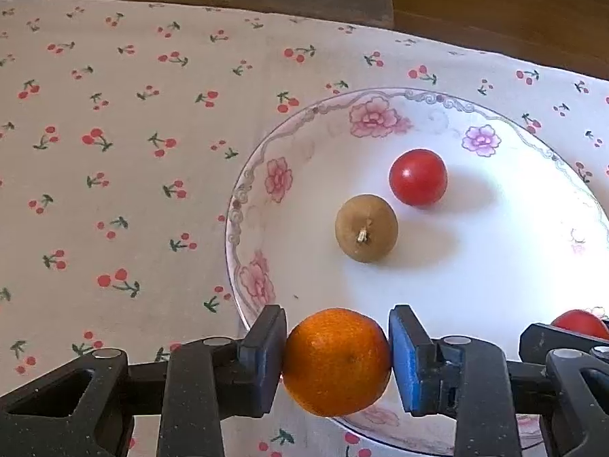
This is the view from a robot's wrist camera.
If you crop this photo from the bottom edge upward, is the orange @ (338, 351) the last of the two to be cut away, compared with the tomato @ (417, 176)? no
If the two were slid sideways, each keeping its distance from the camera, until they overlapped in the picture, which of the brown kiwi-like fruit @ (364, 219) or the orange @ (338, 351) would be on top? the orange
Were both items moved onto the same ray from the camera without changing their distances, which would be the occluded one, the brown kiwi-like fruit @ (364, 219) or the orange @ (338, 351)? the brown kiwi-like fruit
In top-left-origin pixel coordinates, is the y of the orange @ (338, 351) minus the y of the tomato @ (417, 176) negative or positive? positive
